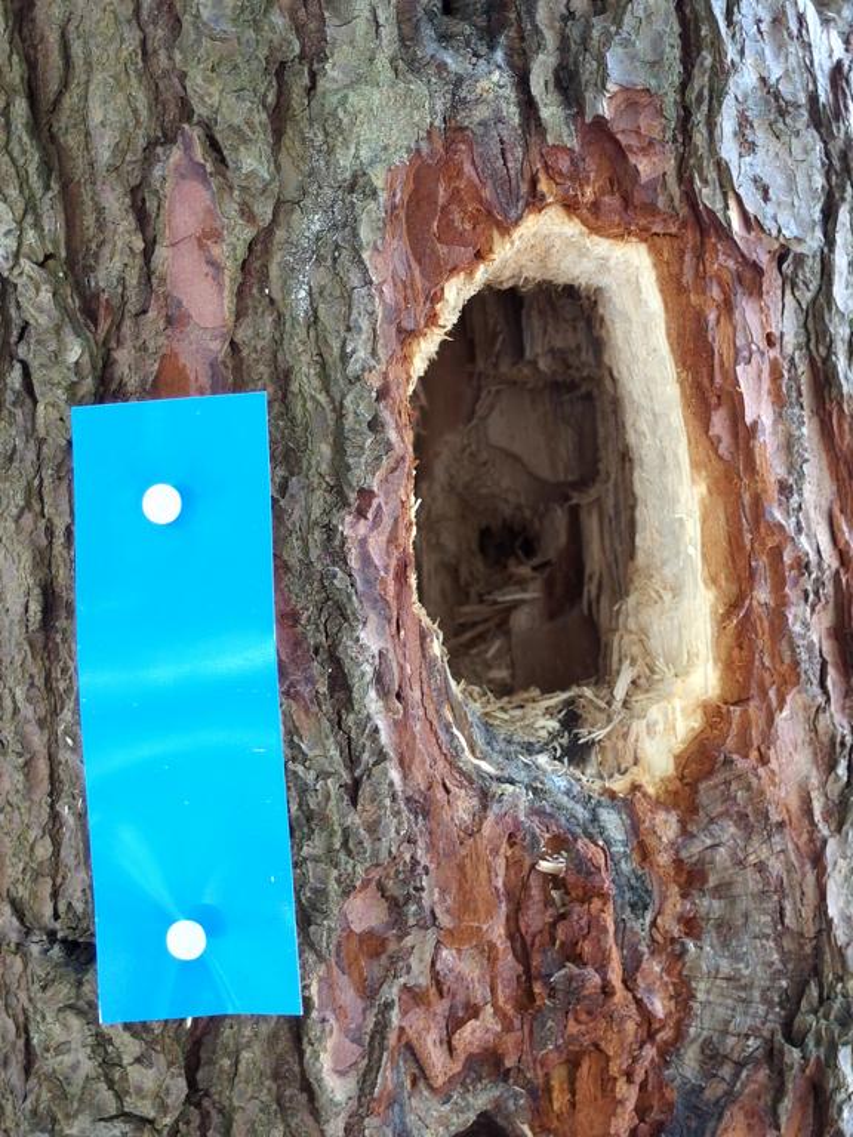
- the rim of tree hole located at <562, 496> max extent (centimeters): 16.4
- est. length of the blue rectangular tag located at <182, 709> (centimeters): 13.8
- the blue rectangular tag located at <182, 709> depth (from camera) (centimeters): 35.4
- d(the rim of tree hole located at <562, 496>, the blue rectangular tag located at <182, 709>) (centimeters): 17.0
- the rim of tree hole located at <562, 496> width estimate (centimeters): 8.4
